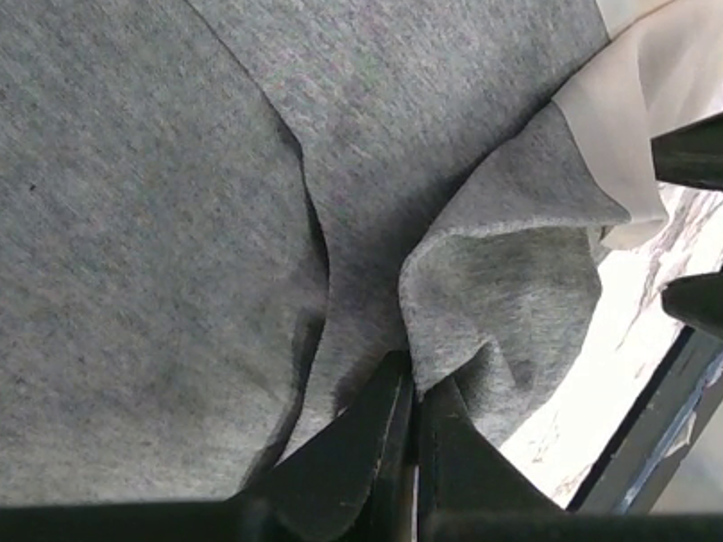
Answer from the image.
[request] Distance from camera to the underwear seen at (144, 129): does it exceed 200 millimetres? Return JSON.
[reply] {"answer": false}
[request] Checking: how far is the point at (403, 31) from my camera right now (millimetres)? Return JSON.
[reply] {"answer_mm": 143}
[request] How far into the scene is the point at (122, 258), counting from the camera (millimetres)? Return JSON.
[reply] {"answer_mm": 129}
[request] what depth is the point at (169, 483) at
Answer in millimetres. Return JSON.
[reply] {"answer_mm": 163}
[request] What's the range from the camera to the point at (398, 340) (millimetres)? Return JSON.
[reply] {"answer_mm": 181}
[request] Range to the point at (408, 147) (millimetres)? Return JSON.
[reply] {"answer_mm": 158}
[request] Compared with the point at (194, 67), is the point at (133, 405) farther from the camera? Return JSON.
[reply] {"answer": true}
